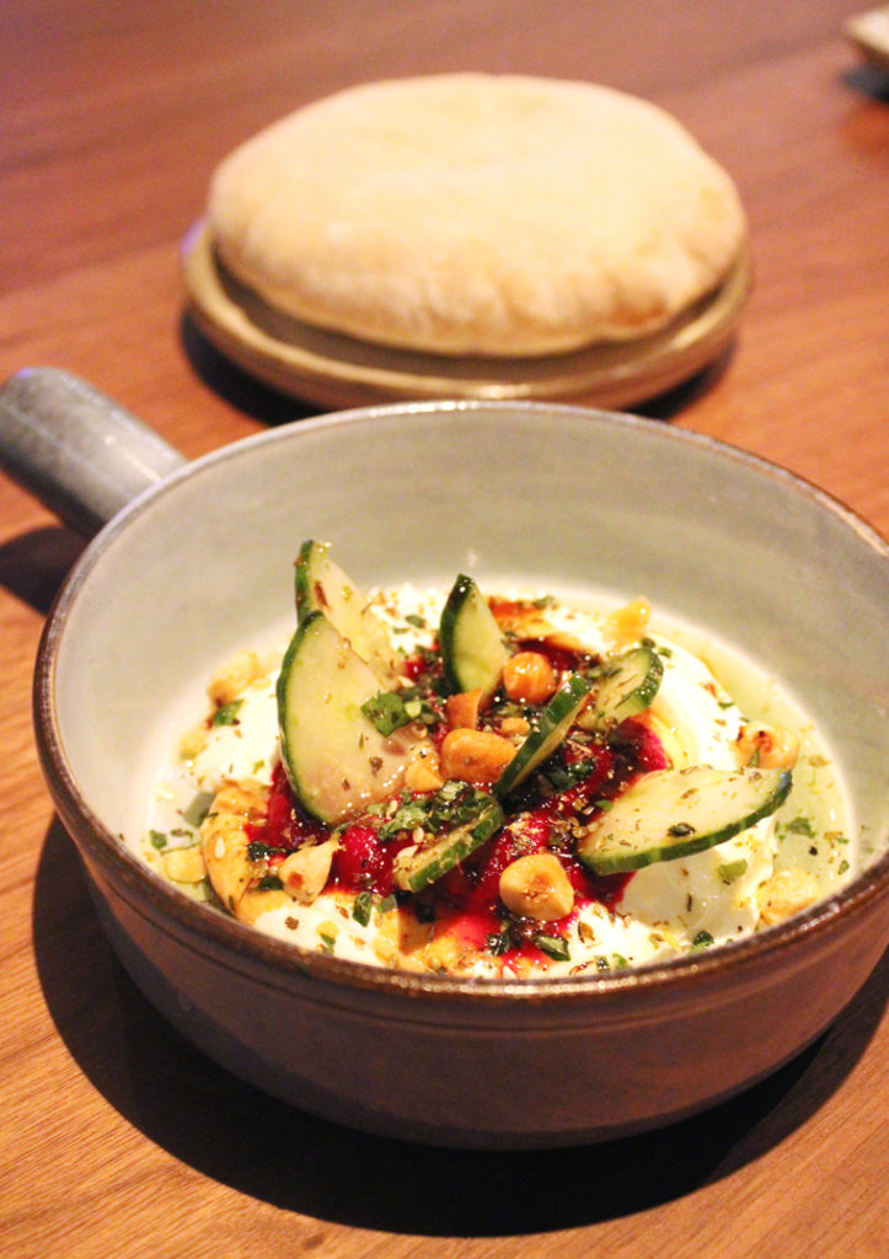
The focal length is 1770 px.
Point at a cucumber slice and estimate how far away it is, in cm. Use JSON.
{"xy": [680, 816], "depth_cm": 31.4}
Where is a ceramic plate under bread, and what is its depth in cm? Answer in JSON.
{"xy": [445, 376], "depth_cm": 47.4}
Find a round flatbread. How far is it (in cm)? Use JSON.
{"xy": [476, 214], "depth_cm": 47.7}
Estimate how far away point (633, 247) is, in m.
0.48
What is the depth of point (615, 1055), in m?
0.28
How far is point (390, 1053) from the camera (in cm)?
27.8
